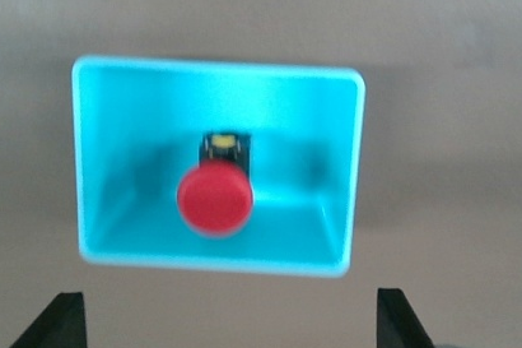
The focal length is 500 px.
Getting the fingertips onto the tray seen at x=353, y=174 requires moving 0.055 metres to the right, 0.025 metres up and 0.090 metres forward.
